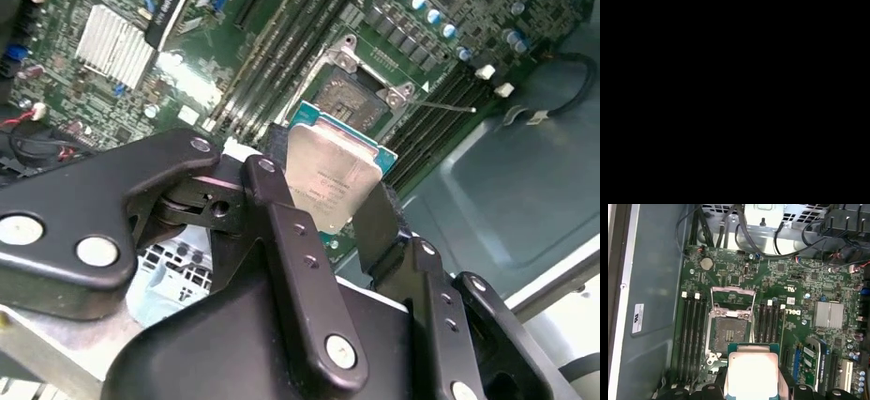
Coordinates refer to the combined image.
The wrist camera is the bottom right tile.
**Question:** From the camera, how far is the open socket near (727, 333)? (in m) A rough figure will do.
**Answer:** 0.30 metres

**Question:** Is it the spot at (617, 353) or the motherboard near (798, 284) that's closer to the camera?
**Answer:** The spot at (617, 353)

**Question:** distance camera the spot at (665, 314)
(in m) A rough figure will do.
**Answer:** 0.26 metres

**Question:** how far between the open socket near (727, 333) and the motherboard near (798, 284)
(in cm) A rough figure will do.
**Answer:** 14 centimetres

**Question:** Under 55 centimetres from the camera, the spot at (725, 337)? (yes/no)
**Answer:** Yes

